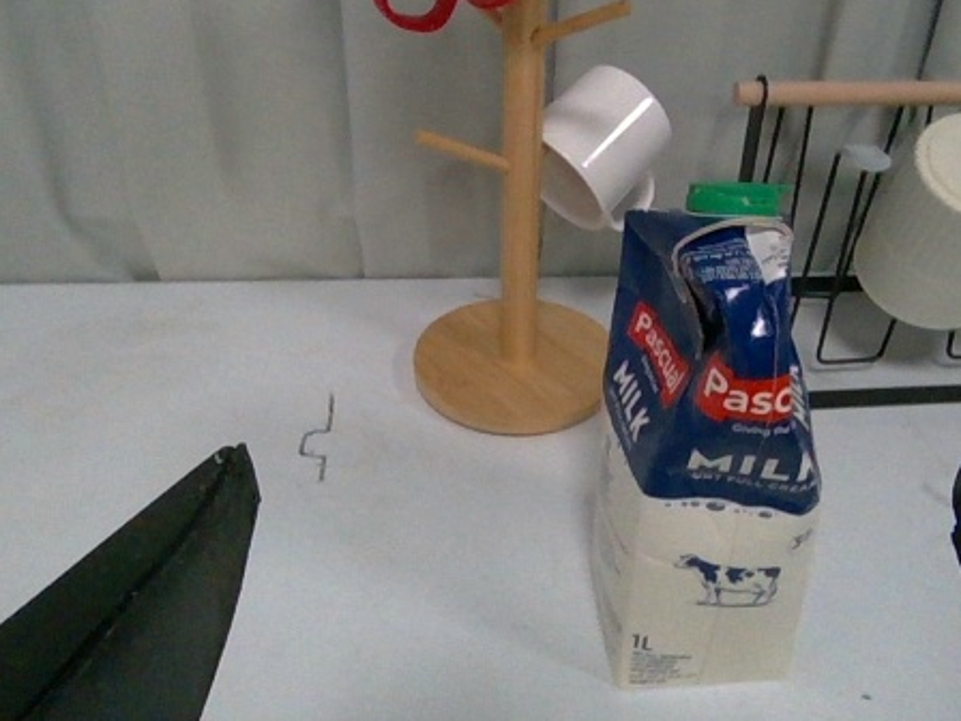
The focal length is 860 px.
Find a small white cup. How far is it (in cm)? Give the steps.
Position in the image: (608, 127)
Edge pixels: (579, 224), (622, 72)
Span in the image = sqrt((622 - 579)^2 + (224 - 72)^2) = 158 px
Physical span: about 8.8 cm
Depth = focal length * physical span / span in the image = 860 * 8.8 / 158 = 47.9 cm
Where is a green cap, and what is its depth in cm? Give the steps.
Position in the image: (713, 198)
Edge pixels: (687, 199), (781, 199)
Span in the image = 781 - 687 = 94 px
Physical span: about 3.2 cm
Depth = focal length * physical span / span in the image = 860 * 3.2 / 94 = 29.3 cm
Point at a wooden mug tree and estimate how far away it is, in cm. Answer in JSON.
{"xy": [513, 363], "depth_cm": 50.8}
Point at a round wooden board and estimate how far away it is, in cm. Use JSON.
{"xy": [550, 391], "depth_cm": 48.9}
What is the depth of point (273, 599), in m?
0.383
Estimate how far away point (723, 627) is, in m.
0.323
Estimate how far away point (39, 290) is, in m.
0.601
